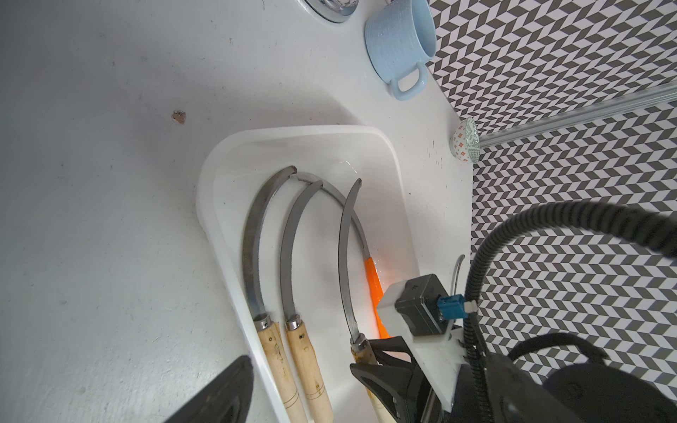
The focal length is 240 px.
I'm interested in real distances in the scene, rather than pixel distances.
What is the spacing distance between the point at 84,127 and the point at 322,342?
294mm

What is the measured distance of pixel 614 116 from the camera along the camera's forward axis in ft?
2.08

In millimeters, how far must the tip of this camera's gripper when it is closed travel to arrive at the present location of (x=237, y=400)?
44

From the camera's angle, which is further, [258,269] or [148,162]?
[258,269]

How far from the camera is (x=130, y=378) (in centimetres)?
17.9

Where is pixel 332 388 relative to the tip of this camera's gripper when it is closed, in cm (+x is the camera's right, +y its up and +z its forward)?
(-3.4, -15.7, 22.5)

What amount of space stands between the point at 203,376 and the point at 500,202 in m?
0.88

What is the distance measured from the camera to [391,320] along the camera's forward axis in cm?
18.4

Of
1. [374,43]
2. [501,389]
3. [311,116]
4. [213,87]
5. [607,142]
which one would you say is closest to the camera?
[501,389]

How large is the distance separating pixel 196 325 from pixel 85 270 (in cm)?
8.5

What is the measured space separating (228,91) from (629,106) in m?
0.92

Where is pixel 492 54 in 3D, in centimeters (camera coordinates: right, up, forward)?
(31.4, 37.3, 55.4)

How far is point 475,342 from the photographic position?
15.8 centimetres

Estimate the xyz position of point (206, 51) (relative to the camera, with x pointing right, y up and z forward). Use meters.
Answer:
(-0.143, 0.154, 0.226)

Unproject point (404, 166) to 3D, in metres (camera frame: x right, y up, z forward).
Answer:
(0.099, 0.112, 0.492)

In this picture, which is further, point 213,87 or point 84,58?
point 213,87

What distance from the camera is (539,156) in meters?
0.75

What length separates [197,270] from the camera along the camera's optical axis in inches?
8.42

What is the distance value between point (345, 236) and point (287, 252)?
70mm

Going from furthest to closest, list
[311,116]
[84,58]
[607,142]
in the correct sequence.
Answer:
[607,142], [311,116], [84,58]

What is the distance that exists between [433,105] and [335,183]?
41.5cm

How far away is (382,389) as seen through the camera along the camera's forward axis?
0.23 m

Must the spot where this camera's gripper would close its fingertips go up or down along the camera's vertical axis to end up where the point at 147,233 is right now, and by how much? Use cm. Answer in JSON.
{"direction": "up", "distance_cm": 4.4}

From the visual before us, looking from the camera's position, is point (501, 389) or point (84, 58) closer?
point (501, 389)

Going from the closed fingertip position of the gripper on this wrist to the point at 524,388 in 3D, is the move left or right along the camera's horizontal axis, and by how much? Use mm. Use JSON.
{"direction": "right", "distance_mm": 50}

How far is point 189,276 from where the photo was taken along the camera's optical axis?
0.21m

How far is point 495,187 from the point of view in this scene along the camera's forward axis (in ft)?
2.69
